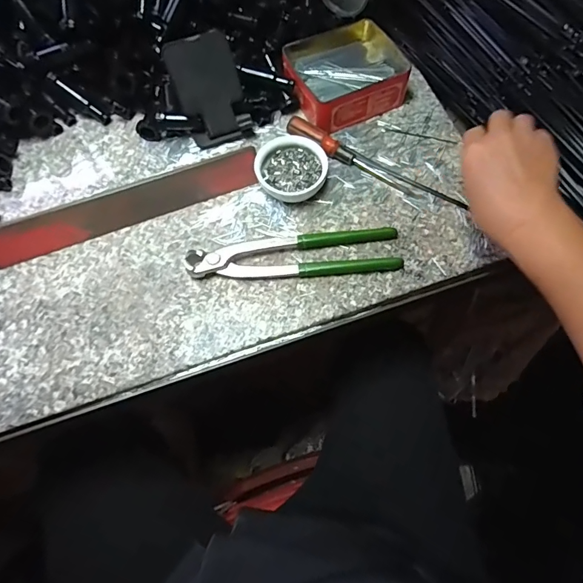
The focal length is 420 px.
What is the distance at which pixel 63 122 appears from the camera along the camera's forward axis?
484 millimetres

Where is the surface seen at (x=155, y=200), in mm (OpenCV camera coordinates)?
(-132, -93, 423)

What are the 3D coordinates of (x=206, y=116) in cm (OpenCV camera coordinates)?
(-8.8, -18.7, 43.7)

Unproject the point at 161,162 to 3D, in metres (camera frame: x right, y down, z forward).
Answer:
(-0.139, -0.143, 0.460)

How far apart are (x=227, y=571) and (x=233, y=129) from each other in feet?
1.294

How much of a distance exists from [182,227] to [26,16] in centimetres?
27.0

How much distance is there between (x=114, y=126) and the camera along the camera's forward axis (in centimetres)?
48.3

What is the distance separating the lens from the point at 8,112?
0.431m

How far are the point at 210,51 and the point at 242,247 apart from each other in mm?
196

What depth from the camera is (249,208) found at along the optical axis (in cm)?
42.9

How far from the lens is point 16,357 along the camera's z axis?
1.273ft

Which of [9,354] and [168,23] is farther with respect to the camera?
[168,23]

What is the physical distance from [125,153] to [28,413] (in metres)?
0.269

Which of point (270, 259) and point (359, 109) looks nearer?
point (270, 259)

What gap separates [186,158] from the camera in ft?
1.506

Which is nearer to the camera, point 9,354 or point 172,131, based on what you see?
point 9,354

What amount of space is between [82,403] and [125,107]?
314mm

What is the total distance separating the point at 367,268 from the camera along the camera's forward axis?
15.50 inches

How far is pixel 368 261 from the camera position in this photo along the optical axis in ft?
1.294

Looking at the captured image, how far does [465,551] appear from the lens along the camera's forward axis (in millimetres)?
856

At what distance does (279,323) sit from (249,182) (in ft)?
0.523
